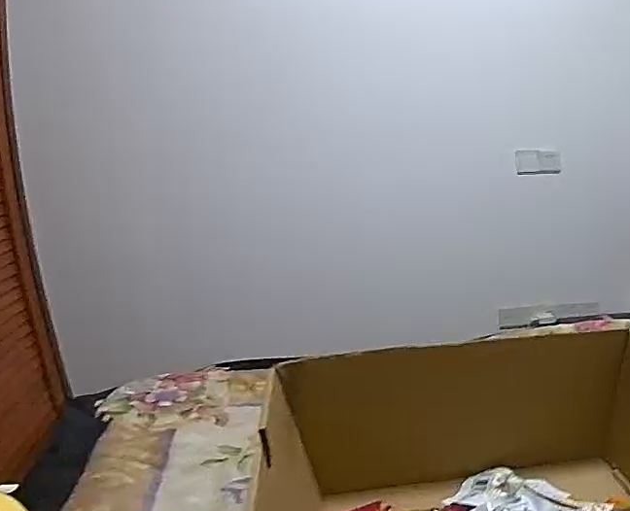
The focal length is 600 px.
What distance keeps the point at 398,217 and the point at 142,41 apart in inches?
44.64

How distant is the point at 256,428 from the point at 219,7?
58.73 inches

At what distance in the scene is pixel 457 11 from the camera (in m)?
1.977

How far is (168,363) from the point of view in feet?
7.344

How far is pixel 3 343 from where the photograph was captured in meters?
1.025

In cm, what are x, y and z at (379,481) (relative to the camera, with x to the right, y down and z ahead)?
(5.2, 18.7, 47.0)

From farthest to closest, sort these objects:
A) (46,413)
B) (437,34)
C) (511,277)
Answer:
(511,277) → (437,34) → (46,413)

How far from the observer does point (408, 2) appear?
197.5 centimetres

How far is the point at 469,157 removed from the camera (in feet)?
6.838

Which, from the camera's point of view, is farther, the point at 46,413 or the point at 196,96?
the point at 196,96

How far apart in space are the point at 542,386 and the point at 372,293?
1729 mm

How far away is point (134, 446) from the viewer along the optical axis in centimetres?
107.4

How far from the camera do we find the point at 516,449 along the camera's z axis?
46.5 centimetres

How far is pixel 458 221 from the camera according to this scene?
6.989ft

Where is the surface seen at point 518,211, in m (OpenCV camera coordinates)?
(0.736, -0.184, 2.120)

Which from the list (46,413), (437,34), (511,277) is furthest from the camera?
(511,277)

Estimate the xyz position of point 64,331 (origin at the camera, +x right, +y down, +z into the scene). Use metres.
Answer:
(-0.992, 0.247, 2.209)

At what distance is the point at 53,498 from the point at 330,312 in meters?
1.441

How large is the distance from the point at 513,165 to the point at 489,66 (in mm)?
379

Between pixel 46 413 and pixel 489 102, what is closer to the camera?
pixel 46 413

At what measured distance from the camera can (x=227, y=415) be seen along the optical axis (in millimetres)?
1235

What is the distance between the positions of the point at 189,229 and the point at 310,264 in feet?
1.506
